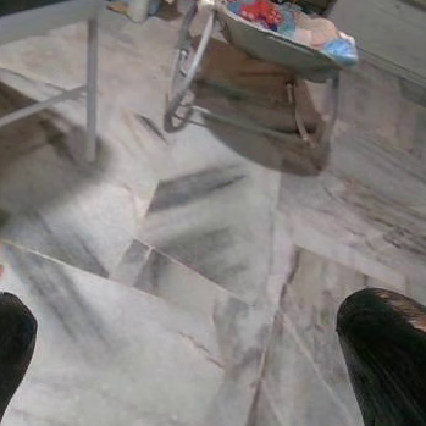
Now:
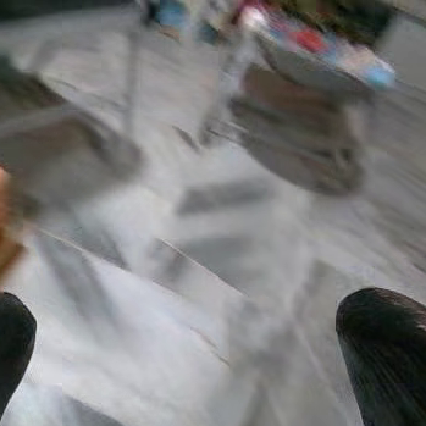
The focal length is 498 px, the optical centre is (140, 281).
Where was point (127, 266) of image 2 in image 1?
[108, 274]
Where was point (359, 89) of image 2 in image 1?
[324, 64]
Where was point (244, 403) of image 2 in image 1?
[243, 407]
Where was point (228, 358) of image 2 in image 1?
[222, 361]
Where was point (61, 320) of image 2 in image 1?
[47, 341]
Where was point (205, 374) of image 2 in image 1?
[201, 381]
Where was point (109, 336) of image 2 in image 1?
[99, 353]
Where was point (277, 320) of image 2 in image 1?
[265, 314]
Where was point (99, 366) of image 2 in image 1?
[93, 388]
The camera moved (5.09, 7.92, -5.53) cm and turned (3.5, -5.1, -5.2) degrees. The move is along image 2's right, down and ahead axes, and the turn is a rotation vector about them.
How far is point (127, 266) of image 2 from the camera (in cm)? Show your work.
Match in image 1: (108, 274)
Lens distortion: small
Corrected for the turn = (108, 274) rotated by (-3.5, 5.1, 5.2) degrees = (152, 304)
Shift in y = 304 - 266 = 38 px
Pixels from centre = 304 - 281 = 23 px
Depth = (focal length * move down - pixels from centre * move ahead) / shift = (498 * 7.92 - 23 * (-5.53)) / 38 = (3944.16 - (-127.19)) / 38 = 4071.35 / 38 = 107.1 cm
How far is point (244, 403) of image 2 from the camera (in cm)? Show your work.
Match in image 1: (243, 407)
Lens distortion: small
Corrected for the turn = (243, 407) rotated by (-3.5, 5.1, 5.2) degrees = (279, 454)
Shift in y = 454 - 403 = 51 px
Pixels from centre = 454 - 281 = 173 px
Depth = (focal length * move down - pixels from centre * move ahead) / shift = (498 * 7.92 - 173 * (-5.53)) / 51 = (3944.16 - (-956.69)) / 51 = 4900.85 / 51 = 96.1 cm
